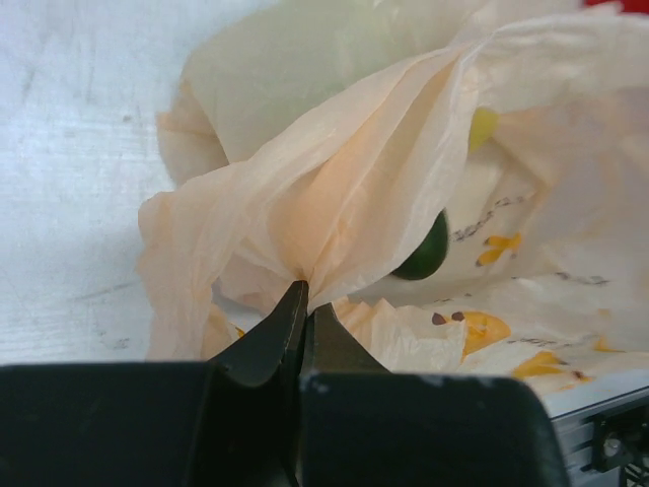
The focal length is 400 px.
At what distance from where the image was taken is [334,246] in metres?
0.155

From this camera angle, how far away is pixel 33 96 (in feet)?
0.680

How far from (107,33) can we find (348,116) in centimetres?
15.5

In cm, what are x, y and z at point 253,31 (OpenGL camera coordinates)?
(-4.3, 13.3, -24.3)

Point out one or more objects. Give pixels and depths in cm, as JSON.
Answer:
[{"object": "bag", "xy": [345, 194], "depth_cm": 15.8}]

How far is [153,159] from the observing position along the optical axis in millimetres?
234

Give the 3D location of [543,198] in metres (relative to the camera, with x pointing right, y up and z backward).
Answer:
(0.175, 0.039, -0.314)

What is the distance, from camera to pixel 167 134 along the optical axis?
0.236 meters

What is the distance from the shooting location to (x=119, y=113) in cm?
22.5

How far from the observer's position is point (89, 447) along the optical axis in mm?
29

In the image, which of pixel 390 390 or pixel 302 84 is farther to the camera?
pixel 302 84

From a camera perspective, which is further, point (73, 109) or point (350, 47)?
point (350, 47)

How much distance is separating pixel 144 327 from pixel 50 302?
0.168 ft

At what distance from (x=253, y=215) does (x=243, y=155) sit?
0.093 metres

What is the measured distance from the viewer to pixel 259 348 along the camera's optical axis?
0.086 metres

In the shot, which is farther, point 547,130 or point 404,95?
point 547,130

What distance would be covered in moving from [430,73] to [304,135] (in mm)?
60

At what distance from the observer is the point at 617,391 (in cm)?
46.6
